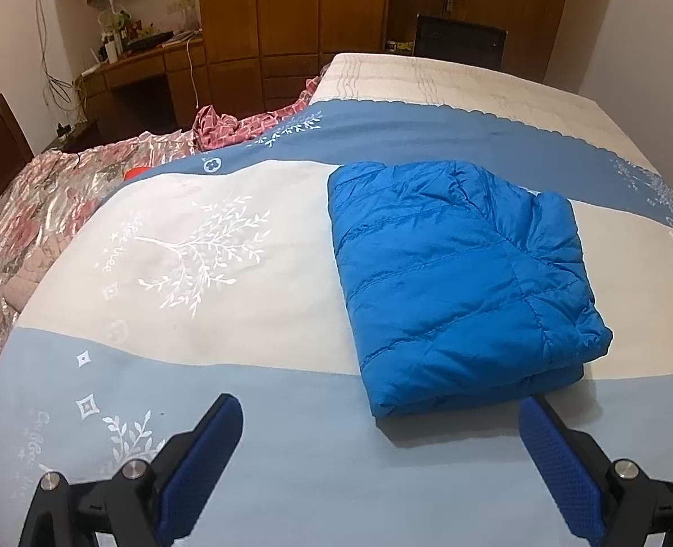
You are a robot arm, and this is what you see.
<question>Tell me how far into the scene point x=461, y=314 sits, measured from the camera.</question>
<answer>Close to 10.7 in.</answer>
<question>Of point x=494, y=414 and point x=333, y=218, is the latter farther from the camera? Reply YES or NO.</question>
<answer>YES.</answer>
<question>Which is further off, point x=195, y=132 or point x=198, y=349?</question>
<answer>It would be point x=195, y=132.</answer>
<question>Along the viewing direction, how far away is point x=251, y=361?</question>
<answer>13.5 in from the camera.</answer>
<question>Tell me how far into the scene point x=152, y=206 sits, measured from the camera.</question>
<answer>About 20.4 in.</answer>
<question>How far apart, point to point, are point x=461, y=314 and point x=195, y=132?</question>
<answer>They're about 48.4 in apart.</answer>
